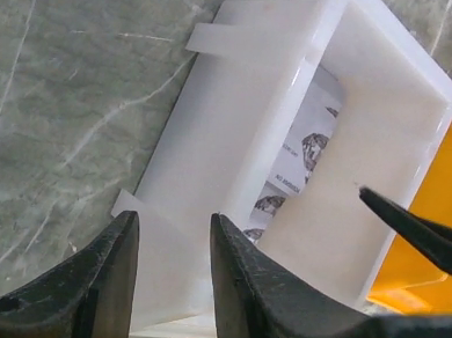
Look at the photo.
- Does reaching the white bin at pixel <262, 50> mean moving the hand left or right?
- Right, I think.
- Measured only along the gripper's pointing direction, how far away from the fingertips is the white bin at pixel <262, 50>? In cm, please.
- Something like 7.3 cm.
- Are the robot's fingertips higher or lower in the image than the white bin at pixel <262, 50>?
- In the image, the robot's fingertips appear lower than the white bin at pixel <262, 50>.
